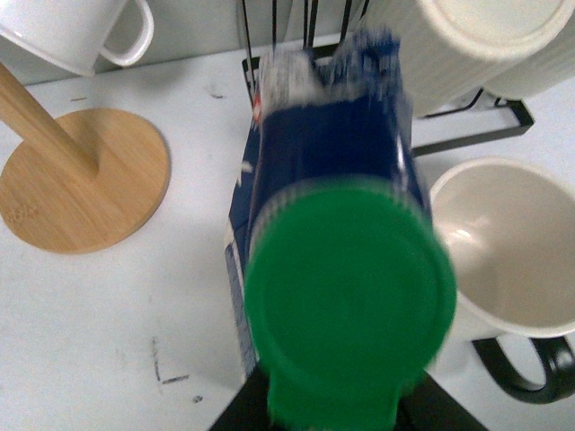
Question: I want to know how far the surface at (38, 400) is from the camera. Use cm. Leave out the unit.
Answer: 22.3

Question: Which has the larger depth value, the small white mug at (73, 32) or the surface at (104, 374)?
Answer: surface at (104, 374)

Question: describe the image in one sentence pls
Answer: A close-up from above of a blue carton with a green cap, with pale mugs, a black wire rack and a round wooden base with a post around it on a white surface.

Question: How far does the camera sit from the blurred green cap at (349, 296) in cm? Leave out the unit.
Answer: 5.5

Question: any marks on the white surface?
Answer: Yes, it has small dark scuffs and scratches.

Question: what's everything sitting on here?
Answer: A scuffed white surface

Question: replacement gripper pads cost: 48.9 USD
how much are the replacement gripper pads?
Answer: 48.9 USD

